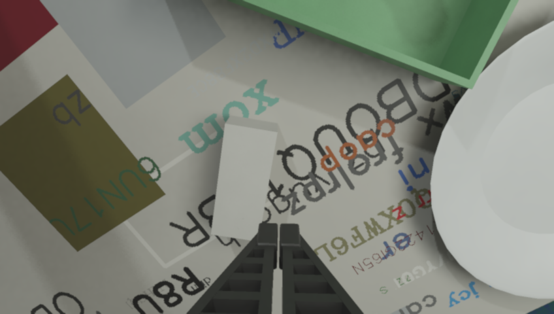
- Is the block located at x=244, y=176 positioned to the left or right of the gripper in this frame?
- Left.
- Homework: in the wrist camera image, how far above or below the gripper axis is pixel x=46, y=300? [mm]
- Down by 132 mm.
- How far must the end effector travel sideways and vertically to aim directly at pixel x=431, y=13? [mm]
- Right by 97 mm, up by 95 mm.
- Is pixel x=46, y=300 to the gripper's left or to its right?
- Left.
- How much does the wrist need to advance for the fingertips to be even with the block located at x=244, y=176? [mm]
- 93 mm.
